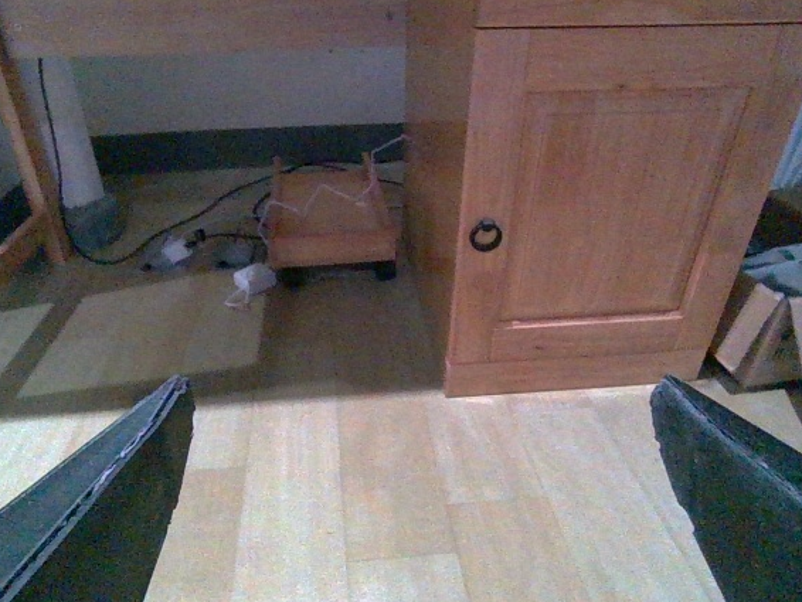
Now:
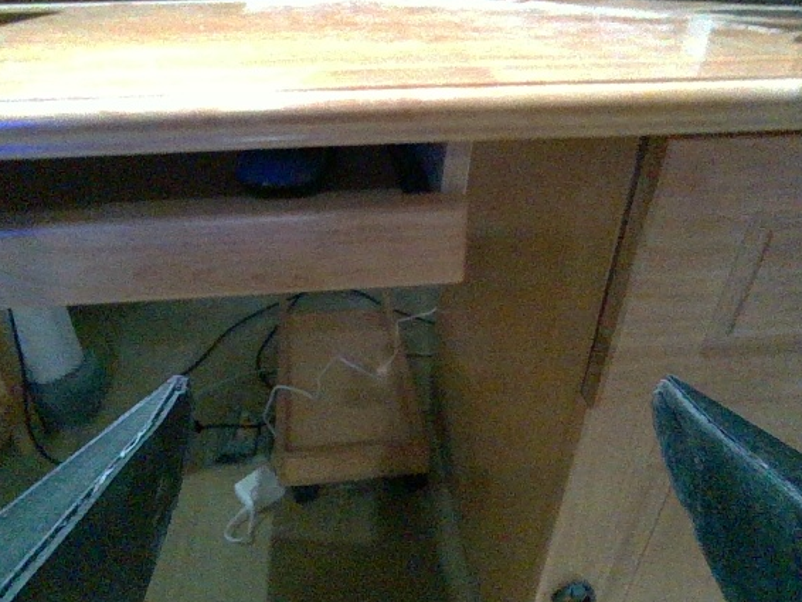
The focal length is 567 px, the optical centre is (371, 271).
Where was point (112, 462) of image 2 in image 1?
on the gripper
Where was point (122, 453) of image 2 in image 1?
on the gripper
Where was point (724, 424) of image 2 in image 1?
on the gripper
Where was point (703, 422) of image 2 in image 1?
on the gripper
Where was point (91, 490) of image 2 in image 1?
on the gripper
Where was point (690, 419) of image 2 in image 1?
on the gripper
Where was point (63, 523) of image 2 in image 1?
on the gripper
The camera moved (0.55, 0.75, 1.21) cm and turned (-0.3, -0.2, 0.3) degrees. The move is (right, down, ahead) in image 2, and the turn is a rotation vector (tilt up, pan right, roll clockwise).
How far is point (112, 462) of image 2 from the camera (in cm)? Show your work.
Match in image 1: it moves with the camera, so can't triangulate
Estimated depth ~ 7.5 cm
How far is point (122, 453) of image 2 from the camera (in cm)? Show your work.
Match in image 1: it moves with the camera, so can't triangulate
Estimated depth ~ 7.7 cm
